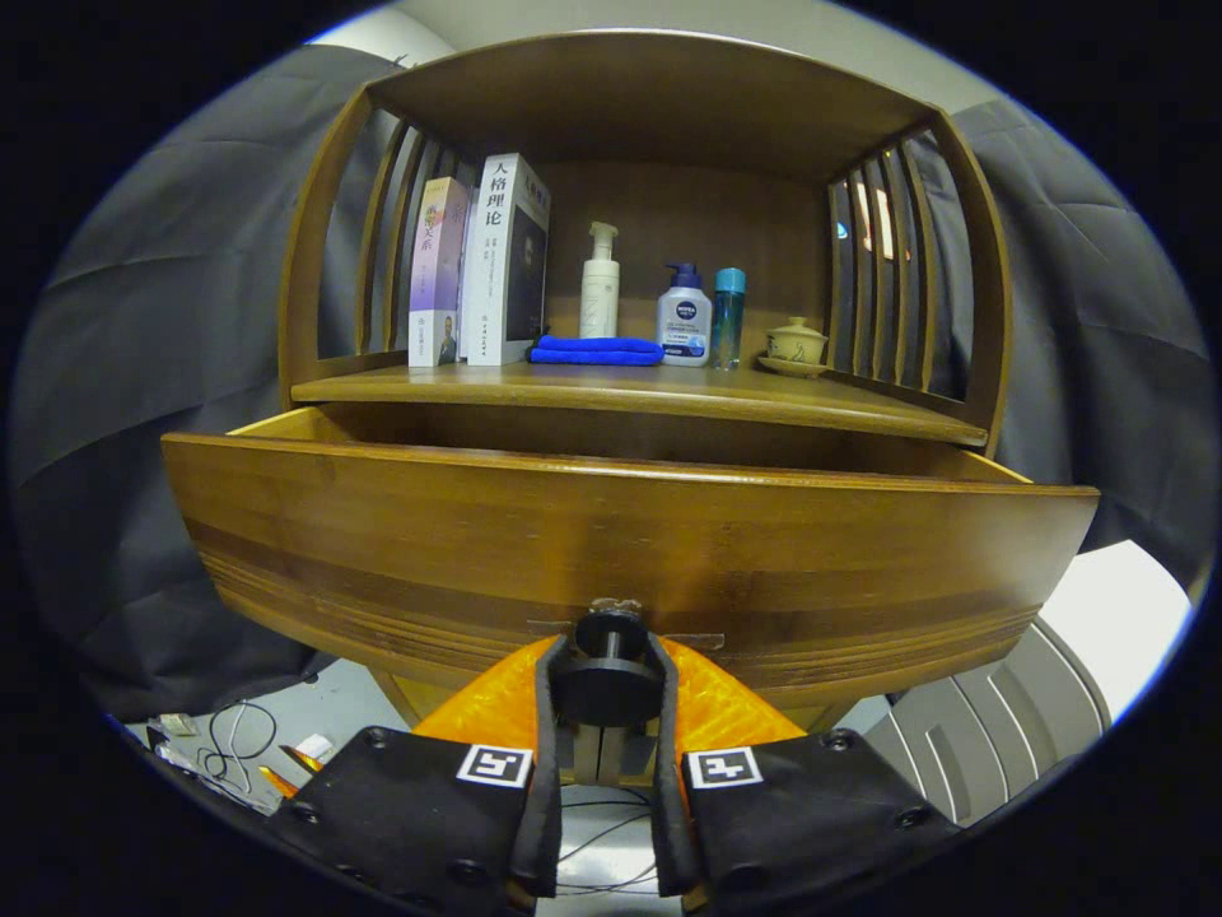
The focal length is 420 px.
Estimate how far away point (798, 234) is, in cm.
47.2
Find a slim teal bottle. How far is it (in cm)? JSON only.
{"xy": [730, 278], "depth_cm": 42.2}
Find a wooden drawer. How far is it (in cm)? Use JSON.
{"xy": [413, 530], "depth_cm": 14.6}
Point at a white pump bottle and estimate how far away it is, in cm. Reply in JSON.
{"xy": [600, 278], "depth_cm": 42.6}
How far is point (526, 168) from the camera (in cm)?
32.1
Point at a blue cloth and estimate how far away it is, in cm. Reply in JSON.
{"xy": [583, 345], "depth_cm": 39.9}
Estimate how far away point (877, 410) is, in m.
0.24
